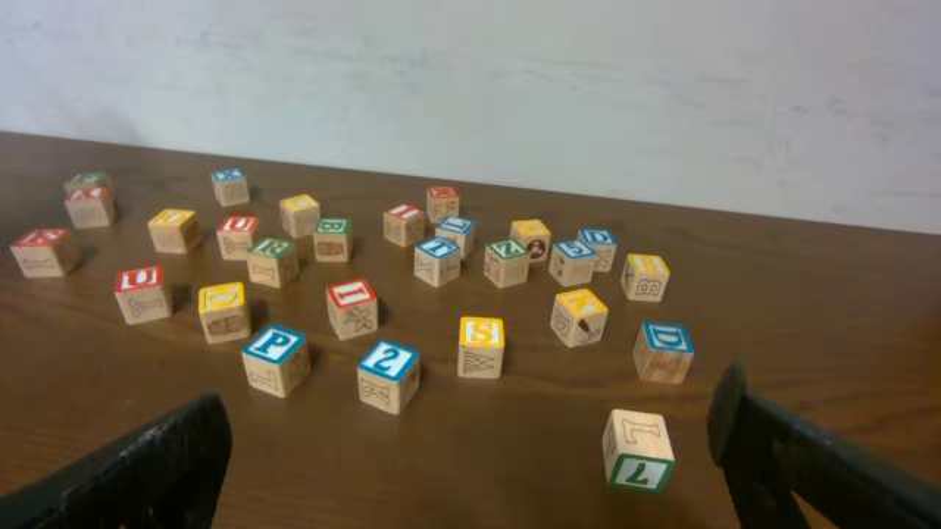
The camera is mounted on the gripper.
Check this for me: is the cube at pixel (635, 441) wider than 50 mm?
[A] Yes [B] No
[B]
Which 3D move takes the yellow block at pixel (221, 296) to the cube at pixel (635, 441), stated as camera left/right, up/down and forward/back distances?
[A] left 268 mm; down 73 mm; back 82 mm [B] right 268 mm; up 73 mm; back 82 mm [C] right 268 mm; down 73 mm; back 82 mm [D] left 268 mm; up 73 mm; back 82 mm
[C]
